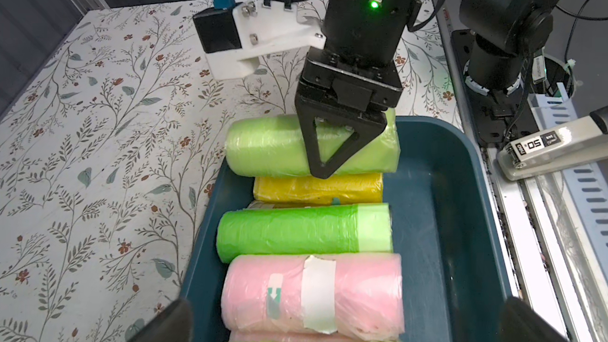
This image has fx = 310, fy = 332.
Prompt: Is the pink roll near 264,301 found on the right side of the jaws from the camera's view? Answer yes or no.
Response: no

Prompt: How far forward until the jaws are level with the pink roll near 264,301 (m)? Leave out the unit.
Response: 0.085

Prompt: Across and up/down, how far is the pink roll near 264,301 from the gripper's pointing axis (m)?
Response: left 0.055 / down 0.108

